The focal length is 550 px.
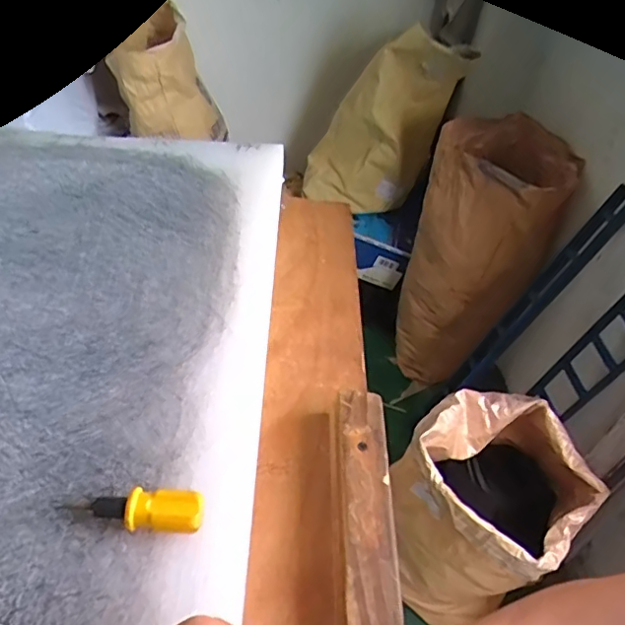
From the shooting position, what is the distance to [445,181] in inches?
55.79

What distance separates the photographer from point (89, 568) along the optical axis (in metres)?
0.35

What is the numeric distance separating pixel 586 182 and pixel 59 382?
4.036 ft

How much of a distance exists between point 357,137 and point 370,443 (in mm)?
1296

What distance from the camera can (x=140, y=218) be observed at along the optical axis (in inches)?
22.79

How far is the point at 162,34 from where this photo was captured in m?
1.64

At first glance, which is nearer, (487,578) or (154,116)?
(487,578)

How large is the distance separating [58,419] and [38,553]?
10.0cm

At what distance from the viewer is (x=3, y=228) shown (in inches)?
22.00

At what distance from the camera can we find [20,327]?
475 mm

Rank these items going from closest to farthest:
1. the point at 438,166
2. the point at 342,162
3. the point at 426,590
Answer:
the point at 426,590 → the point at 438,166 → the point at 342,162

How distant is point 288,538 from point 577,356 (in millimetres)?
1015

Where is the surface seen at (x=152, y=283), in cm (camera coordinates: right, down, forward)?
(-15.2, -2.8, 51.8)

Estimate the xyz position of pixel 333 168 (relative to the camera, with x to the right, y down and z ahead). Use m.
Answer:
(0.065, -0.446, 1.687)

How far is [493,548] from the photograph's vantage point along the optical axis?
93.4 cm

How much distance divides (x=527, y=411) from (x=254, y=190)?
0.76m

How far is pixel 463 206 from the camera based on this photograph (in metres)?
1.39

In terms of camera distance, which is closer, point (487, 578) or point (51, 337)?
point (51, 337)

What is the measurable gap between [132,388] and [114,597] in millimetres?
155

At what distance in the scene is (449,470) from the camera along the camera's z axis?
3.789 feet

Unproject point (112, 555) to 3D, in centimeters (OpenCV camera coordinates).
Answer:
(-12.9, 15.7, 35.2)

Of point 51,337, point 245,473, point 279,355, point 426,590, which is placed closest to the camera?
point 245,473
